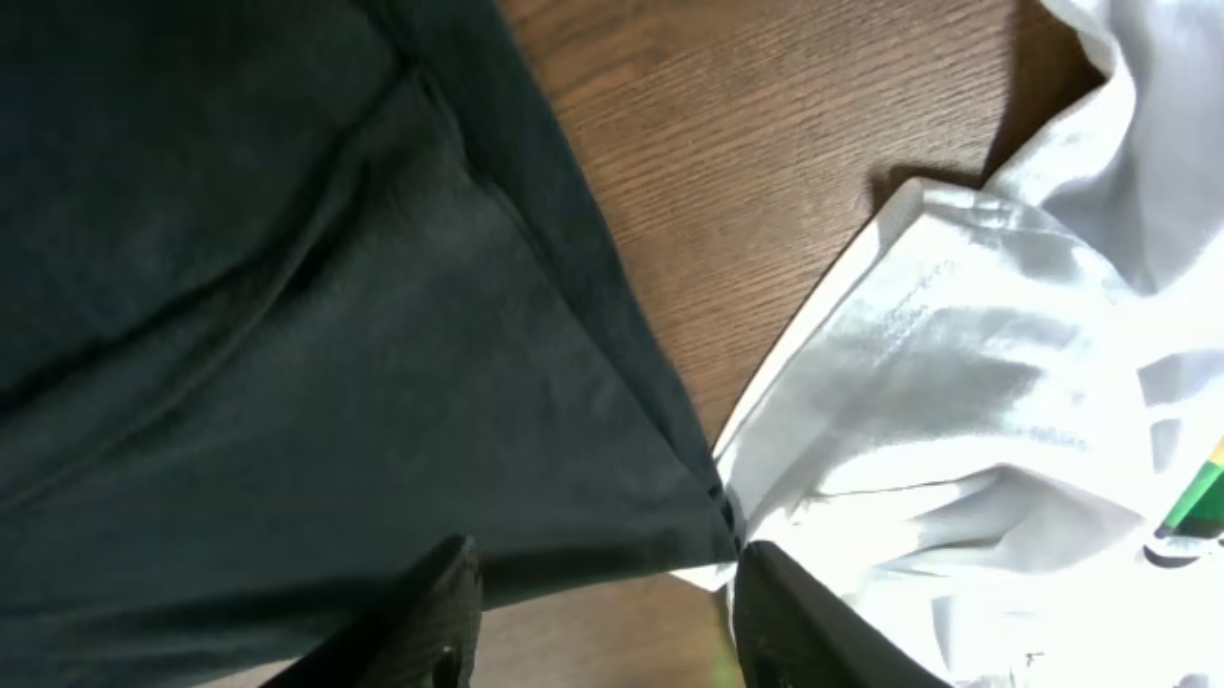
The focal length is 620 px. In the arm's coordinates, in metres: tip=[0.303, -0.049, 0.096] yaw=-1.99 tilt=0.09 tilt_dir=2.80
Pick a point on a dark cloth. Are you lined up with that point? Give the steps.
Dark cloth: pixel (333, 365)
Where the gripper would land: (606, 283)
Offset right in the image ~ -0.089 m
Offset up in the image ~ -0.031 m
Image right, in the arm's axes = (cos(yaw), sin(yaw)) = (cos(-1.99), sin(-1.99)) = (-0.407, -0.913)
Image up, in the arm's axes = (-sin(yaw), cos(yaw)) = (0.913, -0.407)
Move = offset right * image right + offset up * image up = -0.089 * (-0.407, -0.913) + (-0.031) * (0.913, -0.407) = (0.008, 0.094) m
New position = tip + move = (0.303, -0.049) + (0.008, 0.094) = (0.311, 0.045) m
Distance to move = sqrt(0.008**2 + 0.094**2) = 0.094 m
Lined up (within 0.02 m)? 0.094 >= 0.02, so no
